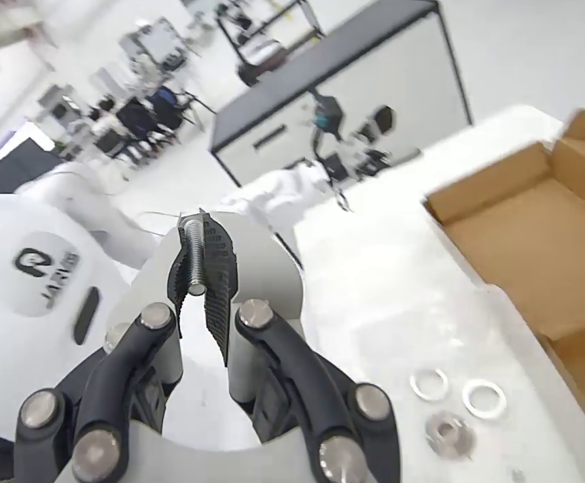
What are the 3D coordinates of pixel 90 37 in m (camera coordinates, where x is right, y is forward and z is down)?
(-3.741, 5.278, -3.829)

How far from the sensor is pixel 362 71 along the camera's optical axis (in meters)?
0.973

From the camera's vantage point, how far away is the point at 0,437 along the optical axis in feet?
0.686

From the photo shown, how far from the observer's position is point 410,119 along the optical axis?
1096mm

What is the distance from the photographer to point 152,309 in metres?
0.083

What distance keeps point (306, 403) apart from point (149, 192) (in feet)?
12.869

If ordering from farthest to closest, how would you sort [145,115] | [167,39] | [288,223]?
[167,39], [145,115], [288,223]

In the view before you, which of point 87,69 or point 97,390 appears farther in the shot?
point 87,69

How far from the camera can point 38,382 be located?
0.235 m

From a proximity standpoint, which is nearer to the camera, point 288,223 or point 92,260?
point 92,260

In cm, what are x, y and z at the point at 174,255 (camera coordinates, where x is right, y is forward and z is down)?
(-4.1, 10.6, 0.5)

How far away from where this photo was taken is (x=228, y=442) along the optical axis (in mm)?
450

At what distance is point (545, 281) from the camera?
539 mm

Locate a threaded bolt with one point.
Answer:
[192, 270]

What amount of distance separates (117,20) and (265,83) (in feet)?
19.914

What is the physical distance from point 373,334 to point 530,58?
86.30 inches

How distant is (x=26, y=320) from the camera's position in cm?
24.0

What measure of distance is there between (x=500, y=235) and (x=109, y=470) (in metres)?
0.691
